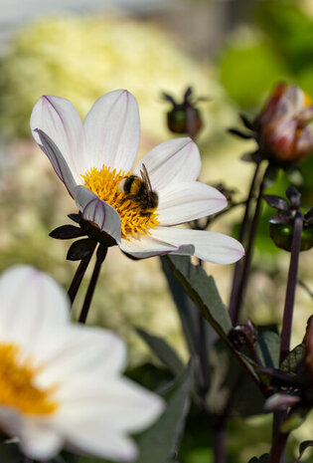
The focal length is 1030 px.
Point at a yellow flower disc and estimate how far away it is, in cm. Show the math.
Location: (119, 200)
Edges: (91, 168), (149, 234)
Apparent size = √((149 - 91)² + (234 - 168)²) = 88 px
Actual size ≈ 3.3 cm
Distance from the camera = focal length × actual size / apparent size = 1030 × 3.3 / 88 = 38.6 cm
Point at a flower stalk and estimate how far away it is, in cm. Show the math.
Location: (239, 264)
Edges: (234, 324), (257, 164)
Apparent size = √((257 - 234)² + (324 - 164)²) = 162 px
Actual size ≈ 7.1 cm
Distance from the camera = focal length × actual size / apparent size = 1030 × 7.1 / 162 = 45.1 cm
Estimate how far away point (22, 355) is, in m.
0.30
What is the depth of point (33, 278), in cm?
30.1
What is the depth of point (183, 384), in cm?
32.3
